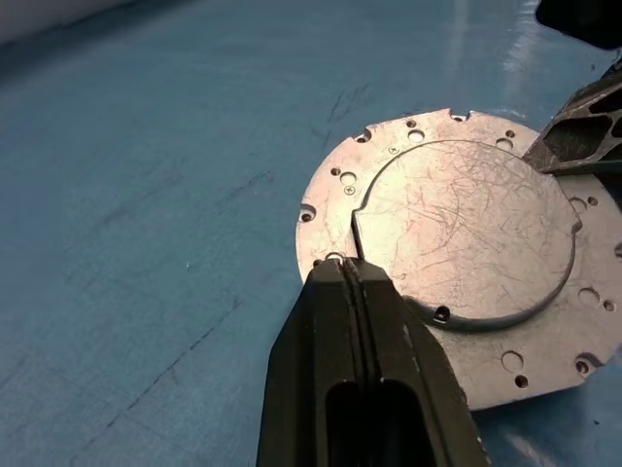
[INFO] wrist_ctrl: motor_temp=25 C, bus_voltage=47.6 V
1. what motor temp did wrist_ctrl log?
25 C
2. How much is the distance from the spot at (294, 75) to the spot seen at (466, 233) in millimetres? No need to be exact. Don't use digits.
One hundred ninety-three millimetres
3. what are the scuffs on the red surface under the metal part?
The surface is blue, not red, and it has dark scuffs and scratches.
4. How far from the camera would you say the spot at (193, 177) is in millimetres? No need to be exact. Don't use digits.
One hundred eighty-nine millimetres
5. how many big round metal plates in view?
Just one
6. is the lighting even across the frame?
No, darker at top left
